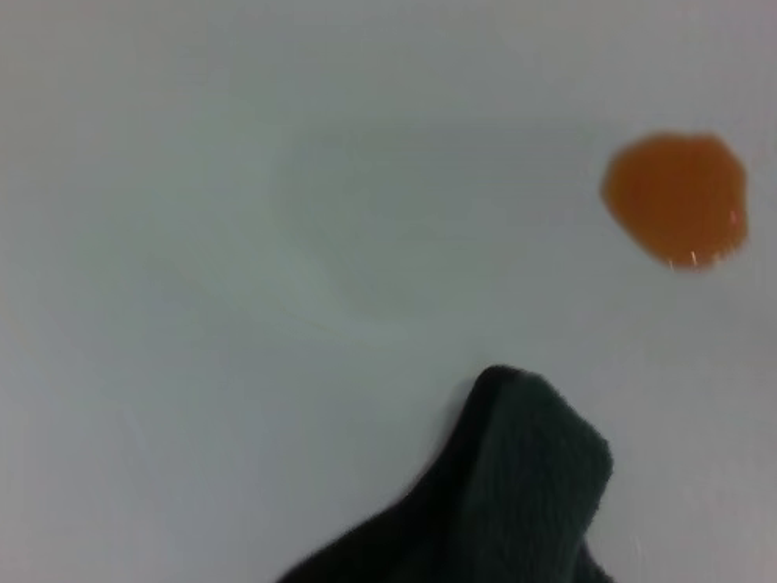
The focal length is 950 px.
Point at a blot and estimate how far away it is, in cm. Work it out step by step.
Pixel: (677, 199)
Edges: (604, 201), (746, 201)
Size in pixels = 746 - 604 = 142 px
True size: about 4.0 cm
Depth = focal length * true size / size in pixels = 950 * 4.0 / 142 = 26.8 cm
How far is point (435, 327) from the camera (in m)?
0.243
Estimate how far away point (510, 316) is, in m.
0.247
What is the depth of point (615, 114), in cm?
28.3
